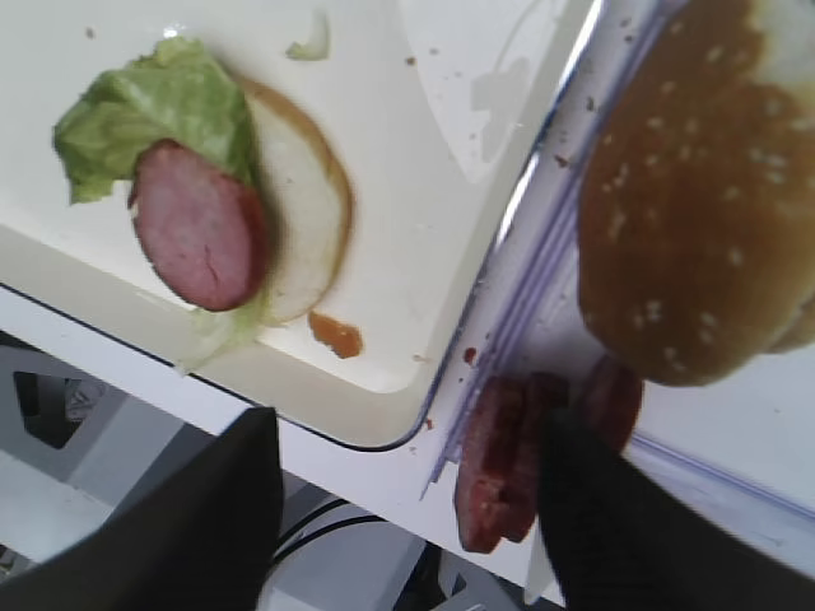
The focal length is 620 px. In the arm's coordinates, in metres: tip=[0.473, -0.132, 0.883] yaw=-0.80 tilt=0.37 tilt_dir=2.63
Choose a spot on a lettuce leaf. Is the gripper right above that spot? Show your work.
Lettuce leaf: at (176, 94)
Where the gripper would land: (522, 242)
Offset right in the image ≈ -0.102 m
Offset up in the image ≈ 0.047 m
Image right, in the arm's axes = (cos(yaw), sin(yaw)) = (cos(-0.80), sin(-0.80)) = (0.697, -0.717)
Image up, in the arm's axes = (-sin(yaw), cos(yaw)) = (0.717, 0.697)
Move = offset right * image right + offset up * image up = -0.102 * (0.697, -0.717) + 0.047 * (0.717, 0.697) = (-0.037, 0.106) m
Target = tip + move = (0.473, -0.132) + (-0.037, 0.106) = (0.436, -0.026) m
Distance to move = sqrt((-0.037)^2 + 0.106^2) = 0.112 m
Lined up (within 0.02 m)? 0.112 >= 0.02, so no
